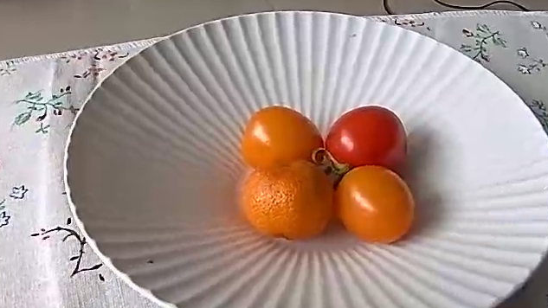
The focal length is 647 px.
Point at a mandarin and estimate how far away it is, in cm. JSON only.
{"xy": [287, 198], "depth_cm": 25.2}
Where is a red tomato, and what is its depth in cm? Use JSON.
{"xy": [367, 137], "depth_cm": 27.7}
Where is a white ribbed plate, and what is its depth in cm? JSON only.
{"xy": [142, 197], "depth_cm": 26.1}
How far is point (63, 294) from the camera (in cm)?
25.2
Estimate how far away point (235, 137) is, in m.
0.308
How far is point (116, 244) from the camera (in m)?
0.226
